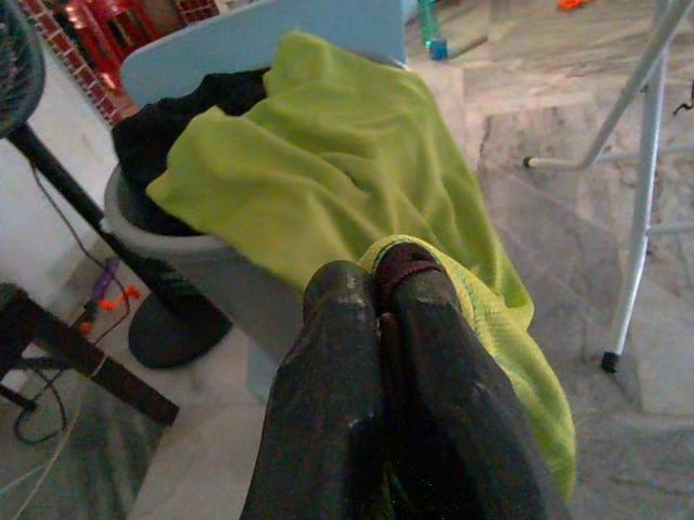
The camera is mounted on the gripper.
depth from camera for pixel (552, 251)
Roughly is fine. Say it as you would aloud.

ninety-four centimetres

What's the range from the camera to pixel (261, 73)? Roughly is fine. Say it as you would aloud.

fifty-two centimetres

how much further is pixel (176, 349) than pixel (458, 165) from the cam
Roughly is fine. Say it as you would aloud.

sixty-two centimetres

Pixel (370, 226) and pixel (563, 83): which of them is farther from the lens?

pixel (563, 83)

Distance of pixel (29, 56) from the lens? Roughly is fine. Say it as you would aloud.

sixty centimetres

